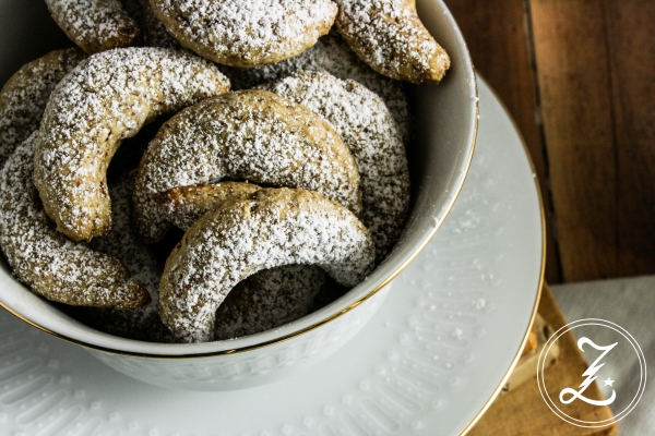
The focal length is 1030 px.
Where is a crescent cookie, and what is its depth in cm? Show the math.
Pixel: (243, 153)
Endpoints: (141, 164), (342, 144)
Size in pixels = √((342 − 141)² + (164 − 144)²) = 202 px
True size ≈ 5.3 cm
Distance = focal length × true size / size in pixels = 1030 × 5.3 / 202 = 27.0 cm
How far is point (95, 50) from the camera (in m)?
0.29
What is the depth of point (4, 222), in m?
0.28
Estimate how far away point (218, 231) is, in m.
0.26
